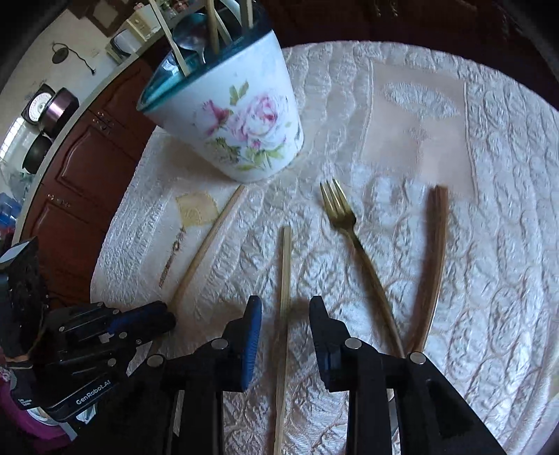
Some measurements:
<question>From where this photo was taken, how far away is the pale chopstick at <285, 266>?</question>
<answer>Depth: 14.5 centimetres.</answer>
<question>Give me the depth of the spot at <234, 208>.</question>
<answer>It's about 18.2 centimetres away.</answer>
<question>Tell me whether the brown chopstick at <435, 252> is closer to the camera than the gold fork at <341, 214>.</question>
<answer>yes</answer>
